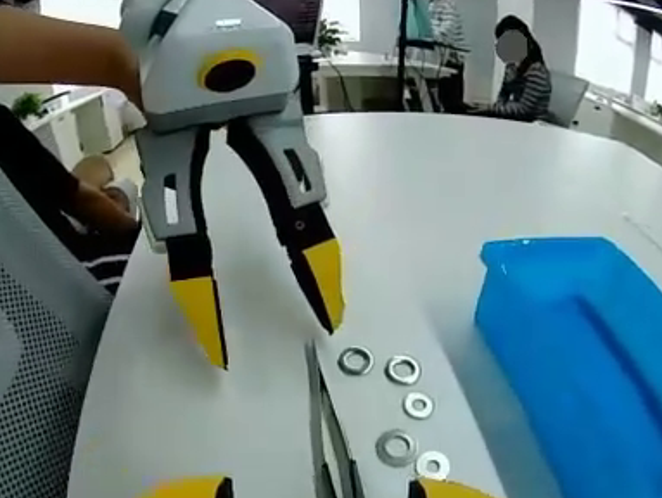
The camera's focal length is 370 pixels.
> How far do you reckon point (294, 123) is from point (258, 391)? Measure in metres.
0.146 m
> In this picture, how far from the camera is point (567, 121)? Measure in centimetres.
177.9 cm
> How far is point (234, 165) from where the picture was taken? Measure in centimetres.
45.8 cm
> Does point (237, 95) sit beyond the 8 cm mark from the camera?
yes
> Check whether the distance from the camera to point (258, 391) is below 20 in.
yes
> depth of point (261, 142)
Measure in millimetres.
189 mm
